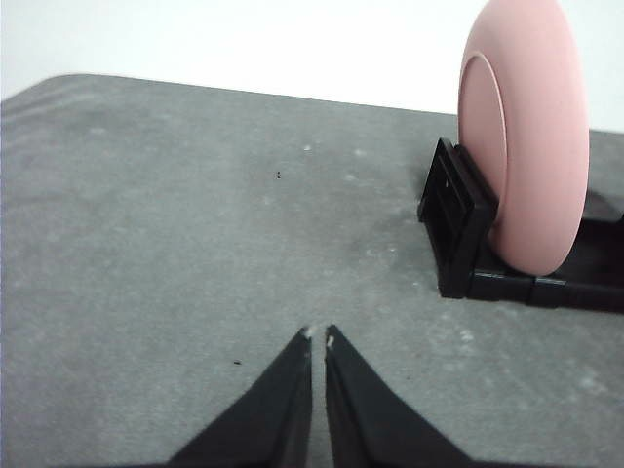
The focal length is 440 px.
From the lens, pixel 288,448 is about 3.3 inches away.
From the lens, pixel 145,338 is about 10.5 inches away.
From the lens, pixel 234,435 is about 2.9 inches away.
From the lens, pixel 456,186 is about 12.9 inches away.
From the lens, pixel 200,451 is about 2.8 inches away.
